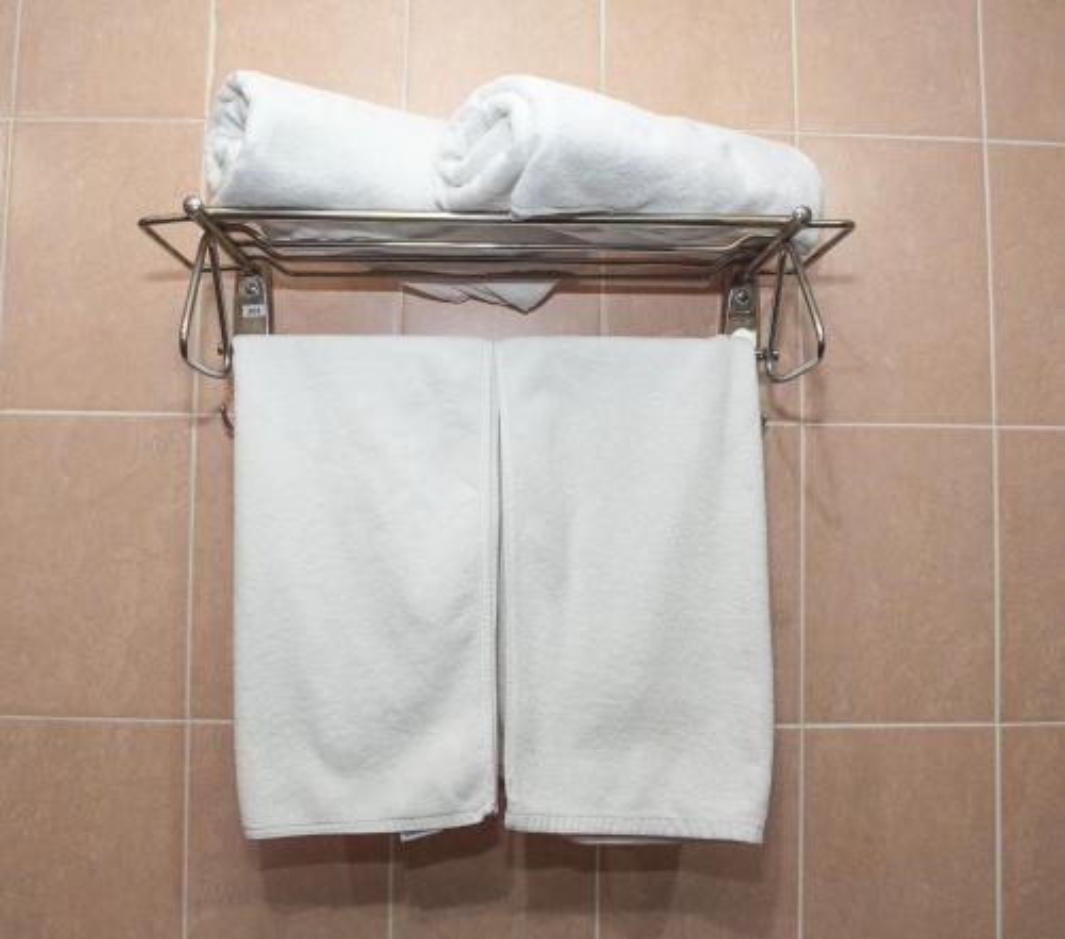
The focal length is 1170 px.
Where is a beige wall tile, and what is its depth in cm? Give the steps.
Position in the image: (897, 575)
Edges: (897, 429), (897, 718)
Apparent size = 718 - 429 = 289 px
Physical size ≈ 30.3 cm
Distance = focal length * physical size / apparent size = 1170 * 30.3 / 289 = 122.7 cm
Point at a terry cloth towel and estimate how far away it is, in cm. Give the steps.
Position in the image: (633, 588)
Edges: (625, 341), (642, 835)
Apparent size = sqrt((642 - 625)^2 + (835 - 341)^2) = 494 px
Physical size ≈ 46.3 cm
Distance = focal length * physical size / apparent size = 1170 * 46.3 / 494 = 109.7 cm
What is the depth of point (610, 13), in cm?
122.7
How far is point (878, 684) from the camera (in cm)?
121.5
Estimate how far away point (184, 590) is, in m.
1.193
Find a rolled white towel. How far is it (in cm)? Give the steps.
Position in the image: (608, 160)
Edges: (446, 143), (816, 182)
Apparent size = sqrt((816 - 446)^2 + (182 - 143)^2) = 372 px
Physical size ≈ 32.4 cm
Distance = focal length * physical size / apparent size = 1170 * 32.4 / 372 = 101.9 cm
